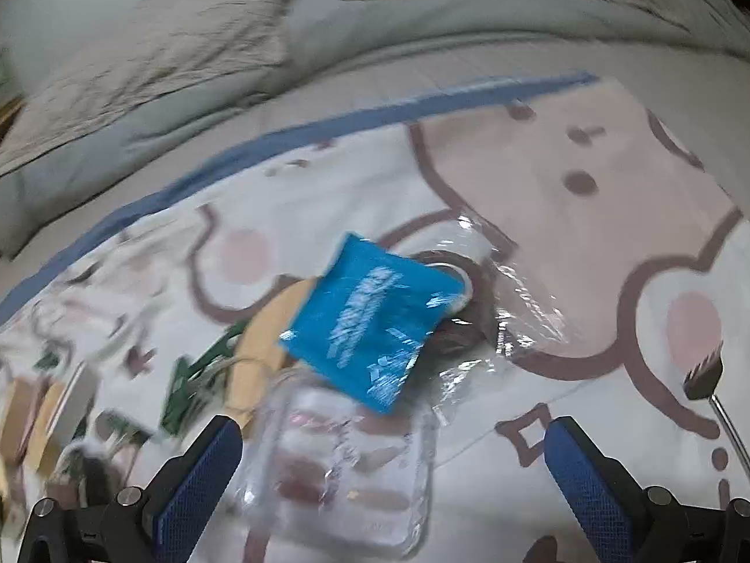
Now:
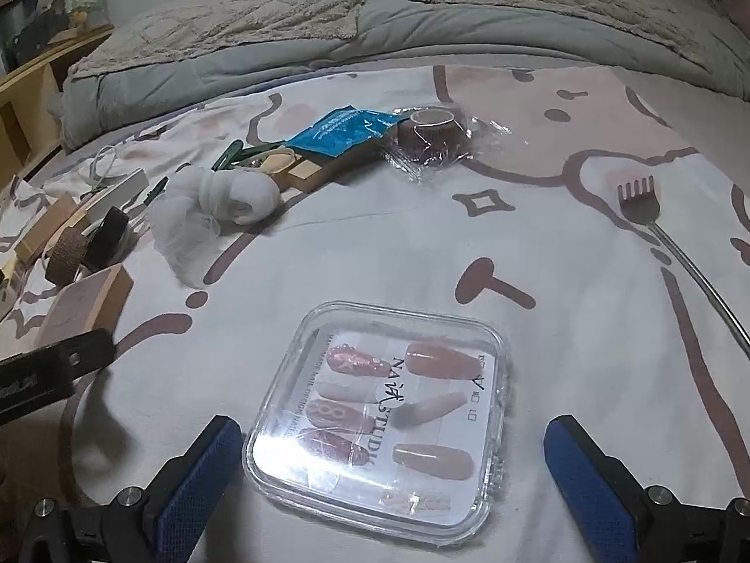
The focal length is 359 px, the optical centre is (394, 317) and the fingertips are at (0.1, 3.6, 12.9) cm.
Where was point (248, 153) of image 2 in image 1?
[205, 363]
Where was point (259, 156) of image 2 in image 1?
[220, 361]
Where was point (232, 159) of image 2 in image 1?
[187, 383]
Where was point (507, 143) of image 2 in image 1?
[534, 273]
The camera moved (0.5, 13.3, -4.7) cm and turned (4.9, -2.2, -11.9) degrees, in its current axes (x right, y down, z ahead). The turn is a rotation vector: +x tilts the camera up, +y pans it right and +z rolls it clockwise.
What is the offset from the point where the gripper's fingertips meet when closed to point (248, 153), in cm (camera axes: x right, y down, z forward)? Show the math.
Same point in image 1: (205, 363)
Lens distortion: too large to triangulate
Depth ~ 21.9 cm
Right of the camera ~ -10.3 cm
Down from the camera ~ -11.6 cm
From the fingertips = (right, down, depth) - fingertips = (-10.3, -11.6, 21.9) - (0.1, 3.6, 12.9) = (-10.4, -15.2, 9.0) cm
Would closing now pinch that exact spot? no
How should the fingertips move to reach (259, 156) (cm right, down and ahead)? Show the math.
Same point in image 1: (220, 361)
Lens distortion: too large to triangulate
Depth ~ 21.9 cm
Right of the camera ~ -9.4 cm
Down from the camera ~ -11.2 cm
From the fingertips = (right, down, depth) - fingertips = (-9.4, -11.2, 21.9) - (0.1, 3.6, 12.9) = (-9.5, -14.8, 9.0) cm
Would closing now pinch that exact spot? no
